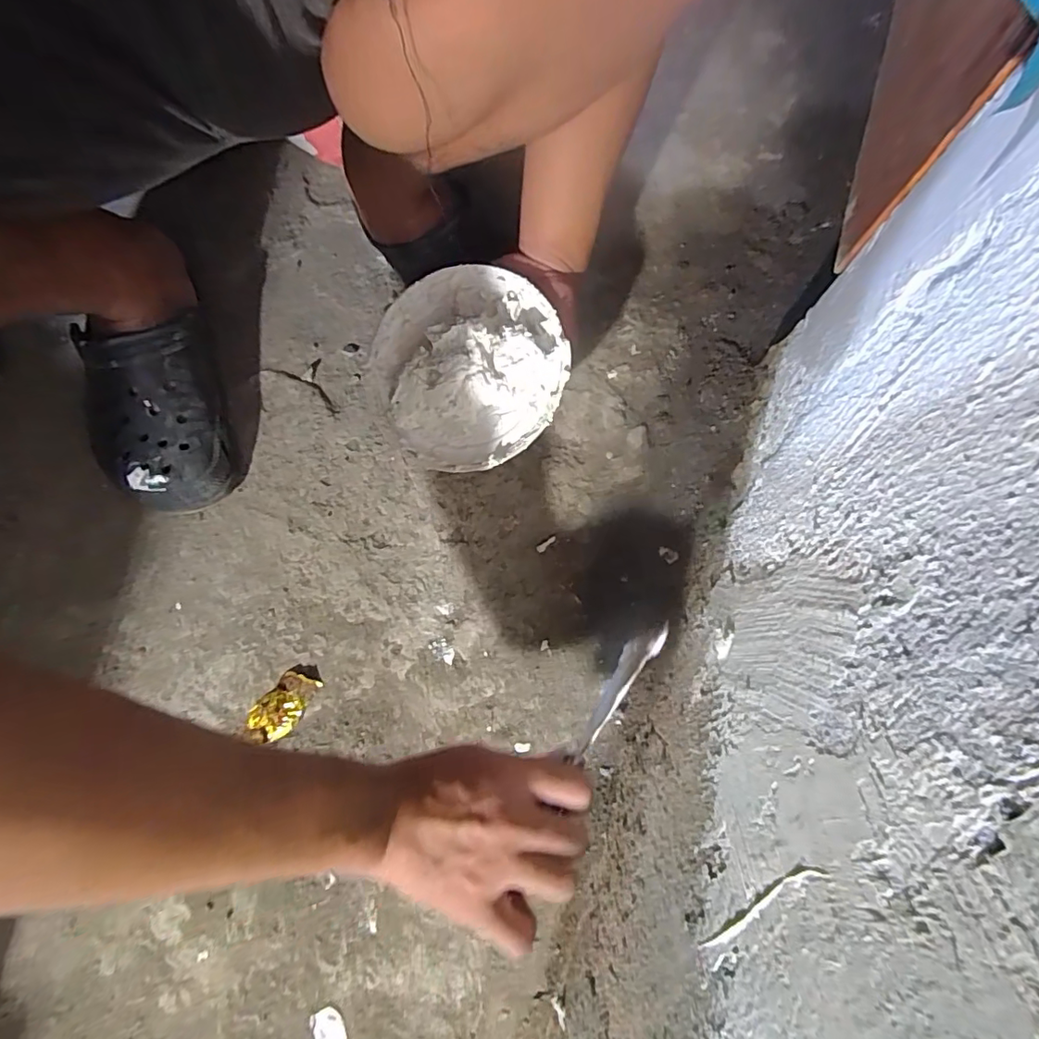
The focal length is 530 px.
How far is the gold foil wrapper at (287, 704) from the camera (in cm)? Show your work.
Opposite edges: (315, 666), (253, 742)
Actual span ~ 8.4 cm
Span in the image = sqrt((315 - 253)**2 + (742 - 666)**2) = 98 px
Distance from the camera = focal length * actual span / span in the image = 530 * 8.4 / 98 = 45.4 cm
